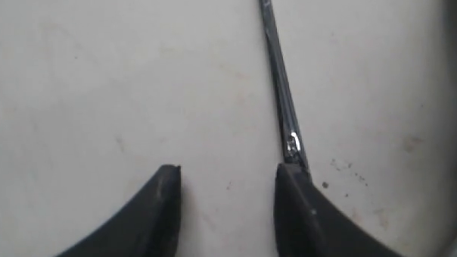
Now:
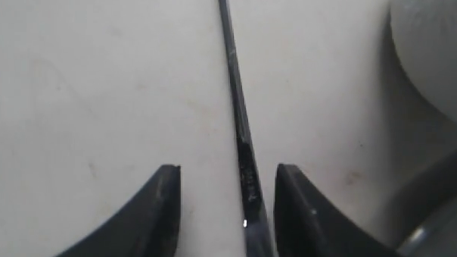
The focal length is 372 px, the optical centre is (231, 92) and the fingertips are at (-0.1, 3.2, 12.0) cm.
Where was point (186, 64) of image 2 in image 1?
[215, 22]
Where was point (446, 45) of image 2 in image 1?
out of view
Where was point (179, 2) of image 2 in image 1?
out of view
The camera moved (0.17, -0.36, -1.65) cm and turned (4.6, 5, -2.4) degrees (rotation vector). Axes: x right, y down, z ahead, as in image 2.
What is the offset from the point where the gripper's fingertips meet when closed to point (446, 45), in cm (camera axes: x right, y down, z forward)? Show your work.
Match in image 1: out of view, so can't triangulate
Depth: about 10.8 cm
Right of the camera = (x - centre x) * depth / focal length = (446 - 231) * 10.8 / 372 = 6.2 cm
Down from the camera = (y - centre y) * depth / focal length = (45 - 92) * 10.8 / 372 = -1.4 cm
From the fingertips = (right, down, depth) - fingertips = (6.2, -1.4, 10.8) - (-0.1, 3.2, 12.0) = (6.3, -4.6, -1.2) cm
Between the fingers? no
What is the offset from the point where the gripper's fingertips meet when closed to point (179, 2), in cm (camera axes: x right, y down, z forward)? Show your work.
Match in image 1: out of view, so can't triangulate
Depth: about 14.4 cm
Right of the camera = (x - centre x) * depth / focal length = (179 - 231) * 14.4 / 372 = -2.0 cm
Down from the camera = (y - centre y) * depth / focal length = (2 - 92) * 14.4 / 372 = -3.5 cm
From the fingertips = (right, down, depth) - fingertips = (-2.0, -3.5, 14.4) - (-0.1, 3.2, 12.0) = (-1.9, -6.7, 2.4) cm
Between the fingers? no
